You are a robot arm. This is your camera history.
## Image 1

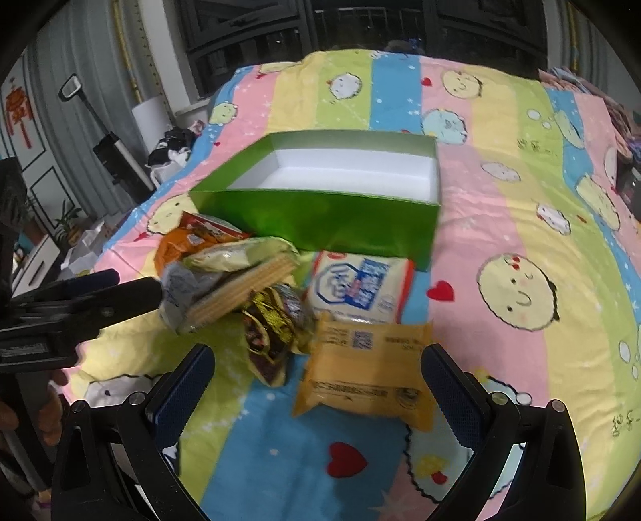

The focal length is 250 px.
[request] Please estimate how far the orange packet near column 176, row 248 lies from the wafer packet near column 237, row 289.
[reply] ~4.5 inches
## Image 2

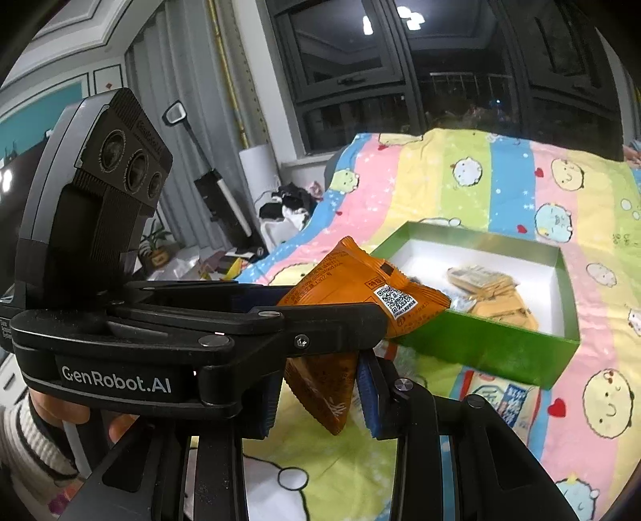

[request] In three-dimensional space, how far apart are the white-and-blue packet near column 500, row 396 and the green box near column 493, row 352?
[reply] ~1.8 inches
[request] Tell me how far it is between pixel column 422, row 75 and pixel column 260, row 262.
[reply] ~44.3 inches
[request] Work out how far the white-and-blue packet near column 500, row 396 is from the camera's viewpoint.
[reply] ~6.4 inches
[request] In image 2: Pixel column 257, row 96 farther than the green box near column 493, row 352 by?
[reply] ~36.3 inches
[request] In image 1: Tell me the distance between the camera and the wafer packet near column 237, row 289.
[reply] ~7.5 inches
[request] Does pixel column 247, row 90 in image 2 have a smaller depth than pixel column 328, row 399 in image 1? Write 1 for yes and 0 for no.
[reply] 0
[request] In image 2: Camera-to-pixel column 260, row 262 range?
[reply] ~19.6 inches
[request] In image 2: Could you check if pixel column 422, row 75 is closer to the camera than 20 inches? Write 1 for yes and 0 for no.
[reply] 0
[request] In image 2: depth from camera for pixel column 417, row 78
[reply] ~31.8 inches
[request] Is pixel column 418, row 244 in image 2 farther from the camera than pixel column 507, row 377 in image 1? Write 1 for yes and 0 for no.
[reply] 1
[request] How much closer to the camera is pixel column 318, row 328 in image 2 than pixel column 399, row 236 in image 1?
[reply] 4.6 inches
